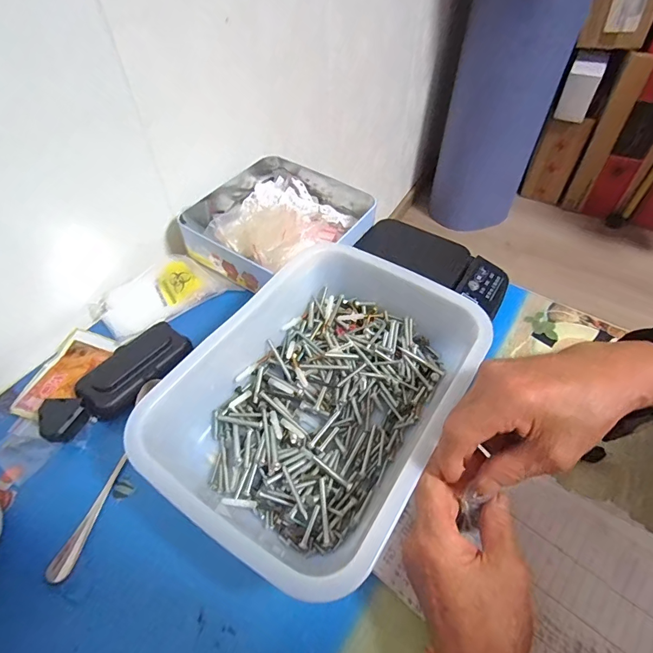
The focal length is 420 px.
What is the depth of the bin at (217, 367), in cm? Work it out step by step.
Edges: (389, 261), (232, 556)
Real size ≈ 30.0 cm
Apparent size = √((389 - 232)² + (556 - 261)²) = 334 px
Depth = focal length · real size / apparent size = 420 · 30.0 / 334 = 37.7 cm
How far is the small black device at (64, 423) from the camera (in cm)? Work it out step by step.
Edges: (38, 417), (90, 417)
Real size ≈ 4.7 cm
Apparent size = 90 - 38 = 52 px
Depth = focal length · real size / apparent size = 420 · 4.7 / 52 = 38.0 cm
